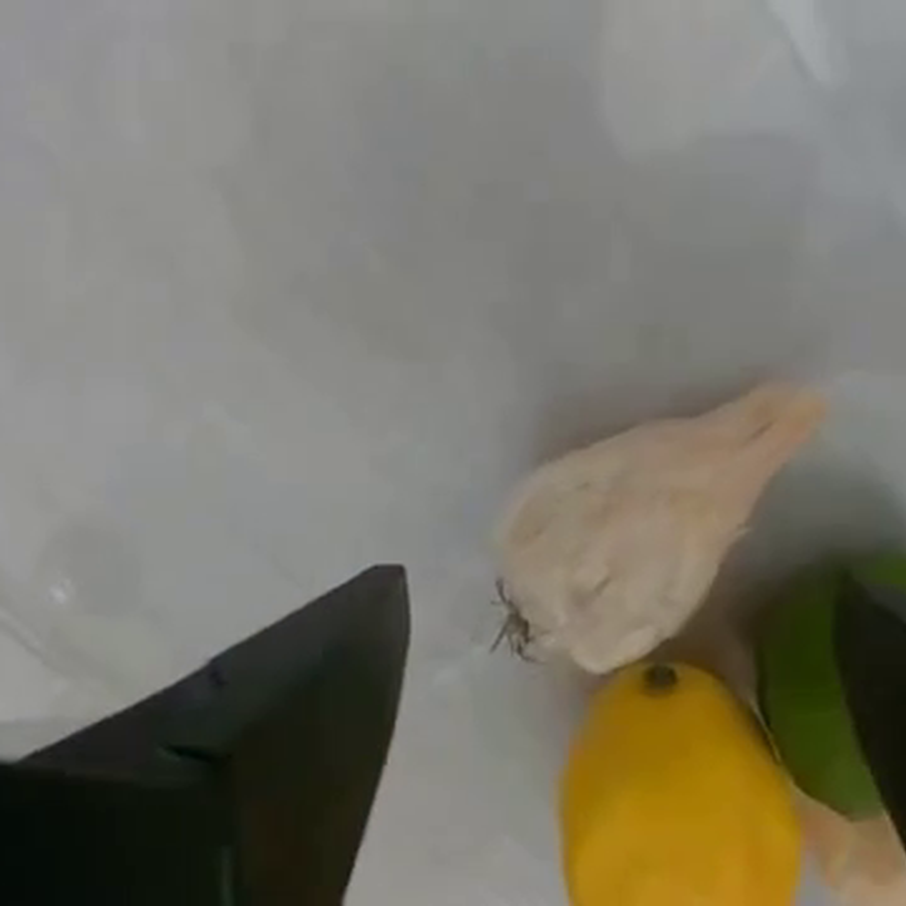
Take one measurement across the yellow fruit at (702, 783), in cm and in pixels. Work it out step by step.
Physical size ≈ 4.2 cm
Opposite edges: (562, 783), (786, 783)
Size in pixels = 786 − 562 = 224 px
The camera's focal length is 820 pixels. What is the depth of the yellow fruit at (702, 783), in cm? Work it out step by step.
Depth = focal length × physical size ÷ size in pixels = 820 × 4.2 ÷ 224 = 15.4 cm
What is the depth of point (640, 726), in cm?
15.3
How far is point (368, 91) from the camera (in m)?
0.13
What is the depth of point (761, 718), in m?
0.15
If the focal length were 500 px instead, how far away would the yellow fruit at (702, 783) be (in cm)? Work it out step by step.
Depth = focal length × physical size ÷ size in pixels = 500 × 4.2 ÷ 224 = 9.4 cm
